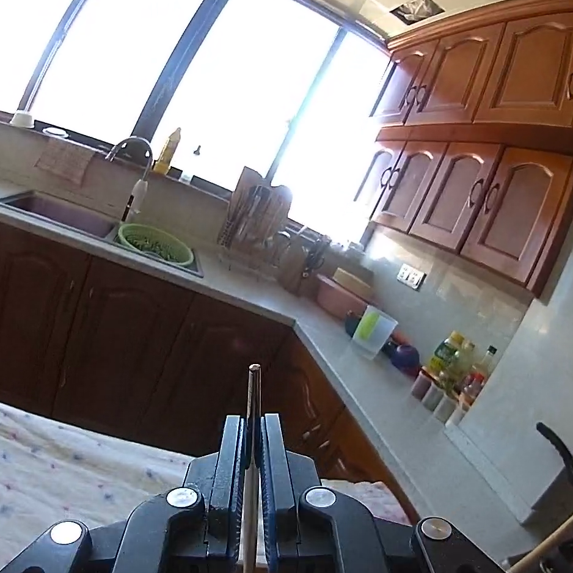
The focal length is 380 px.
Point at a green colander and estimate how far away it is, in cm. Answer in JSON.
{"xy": [142, 238], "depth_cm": 133.1}
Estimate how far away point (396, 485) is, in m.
0.659
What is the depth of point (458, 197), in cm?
107.9
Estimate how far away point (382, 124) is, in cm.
146.9
